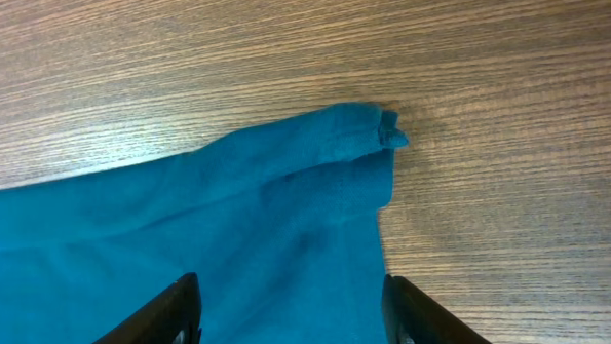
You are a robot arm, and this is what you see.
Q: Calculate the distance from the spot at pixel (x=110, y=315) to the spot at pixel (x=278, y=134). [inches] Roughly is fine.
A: About 6 in
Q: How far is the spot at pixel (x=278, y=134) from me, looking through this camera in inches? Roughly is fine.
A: About 7 in
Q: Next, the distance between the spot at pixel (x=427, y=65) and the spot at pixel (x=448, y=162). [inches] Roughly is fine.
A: About 2 in
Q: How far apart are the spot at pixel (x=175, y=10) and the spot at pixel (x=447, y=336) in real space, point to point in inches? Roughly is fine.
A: About 8 in
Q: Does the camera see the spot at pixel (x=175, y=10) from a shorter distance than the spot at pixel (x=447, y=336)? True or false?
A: False
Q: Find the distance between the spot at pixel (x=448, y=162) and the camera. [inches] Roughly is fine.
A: About 7 in
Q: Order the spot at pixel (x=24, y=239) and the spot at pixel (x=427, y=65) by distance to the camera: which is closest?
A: The spot at pixel (x=427, y=65)
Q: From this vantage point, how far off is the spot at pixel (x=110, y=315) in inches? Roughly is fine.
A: About 8 in
